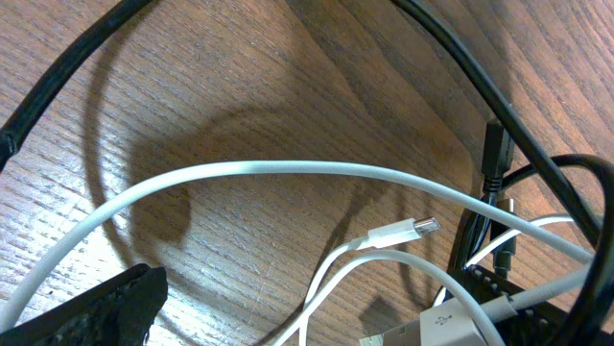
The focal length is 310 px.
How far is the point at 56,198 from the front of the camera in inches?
3.98

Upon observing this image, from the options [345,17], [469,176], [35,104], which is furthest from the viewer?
[469,176]

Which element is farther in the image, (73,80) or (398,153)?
(398,153)

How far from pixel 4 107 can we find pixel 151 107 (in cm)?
4.1

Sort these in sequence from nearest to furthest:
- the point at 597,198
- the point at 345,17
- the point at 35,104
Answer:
the point at 35,104
the point at 345,17
the point at 597,198

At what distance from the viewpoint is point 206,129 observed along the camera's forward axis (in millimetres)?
109

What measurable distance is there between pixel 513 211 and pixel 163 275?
0.512 feet

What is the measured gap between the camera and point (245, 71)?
10.9 centimetres

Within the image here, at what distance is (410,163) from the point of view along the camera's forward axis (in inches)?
5.17

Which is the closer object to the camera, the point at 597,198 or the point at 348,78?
the point at 348,78

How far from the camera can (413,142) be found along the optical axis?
0.428 ft

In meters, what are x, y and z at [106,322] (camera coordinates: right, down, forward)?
(-0.048, 0.035, 0.073)

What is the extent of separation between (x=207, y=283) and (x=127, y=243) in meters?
0.032

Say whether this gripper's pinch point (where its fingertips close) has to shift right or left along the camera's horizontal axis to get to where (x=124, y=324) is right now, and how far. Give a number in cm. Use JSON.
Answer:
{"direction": "left", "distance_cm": 4.7}

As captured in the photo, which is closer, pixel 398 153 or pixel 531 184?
pixel 398 153

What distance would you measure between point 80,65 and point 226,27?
0.047m

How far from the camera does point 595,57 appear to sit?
0.481 feet

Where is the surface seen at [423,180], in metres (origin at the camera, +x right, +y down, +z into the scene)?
(0.045, 0.003, 0.123)

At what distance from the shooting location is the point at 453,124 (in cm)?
13.3

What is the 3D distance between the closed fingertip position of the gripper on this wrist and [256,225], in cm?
3.4

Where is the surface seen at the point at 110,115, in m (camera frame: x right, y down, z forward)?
(-0.065, -0.019, 0.101)

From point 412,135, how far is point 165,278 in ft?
0.352

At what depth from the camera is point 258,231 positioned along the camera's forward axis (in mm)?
120

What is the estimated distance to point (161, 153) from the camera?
107 millimetres

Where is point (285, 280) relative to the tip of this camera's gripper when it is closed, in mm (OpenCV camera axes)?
(-9, 10, 31)

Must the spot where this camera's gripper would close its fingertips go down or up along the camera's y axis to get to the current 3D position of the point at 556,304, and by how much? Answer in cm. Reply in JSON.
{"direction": "down", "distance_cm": 3.8}

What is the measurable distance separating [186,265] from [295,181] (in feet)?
0.168
